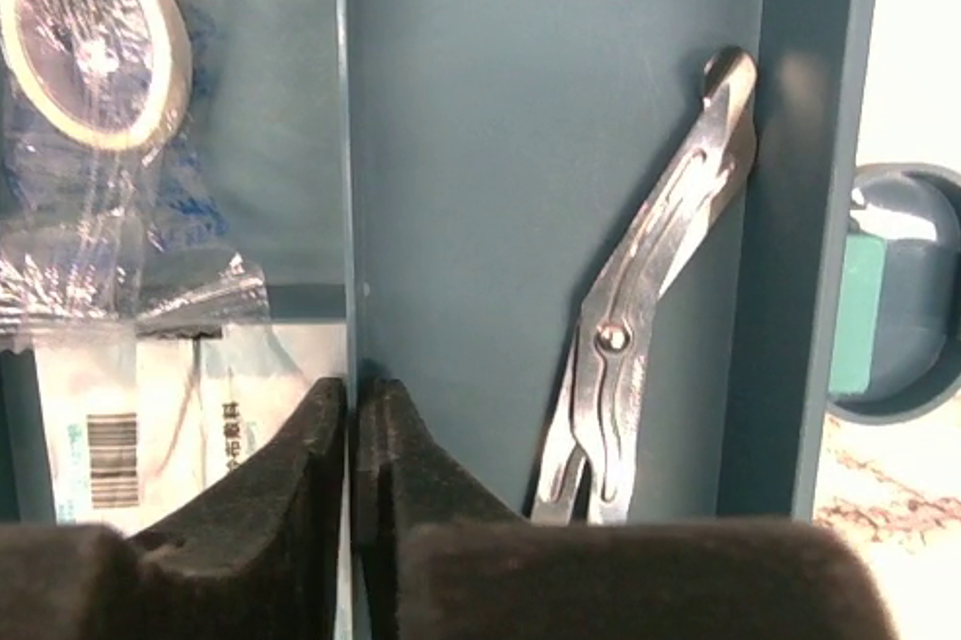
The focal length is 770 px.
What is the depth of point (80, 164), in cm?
13.1
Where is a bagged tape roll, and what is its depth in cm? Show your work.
Position in the image: (51, 12)
Endpoints: (4, 56), (180, 12)
Size in the image = sqrt((180 - 4)^2 + (56 - 12)^2) = 181 px
Physical size: about 3.0 cm
Distance = focal length * physical size / size in the image = 770 * 3.0 / 181 = 12.8 cm
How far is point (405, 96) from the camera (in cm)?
14.1
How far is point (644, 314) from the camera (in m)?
0.148
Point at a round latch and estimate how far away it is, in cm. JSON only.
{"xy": [921, 273], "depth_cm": 14.3}
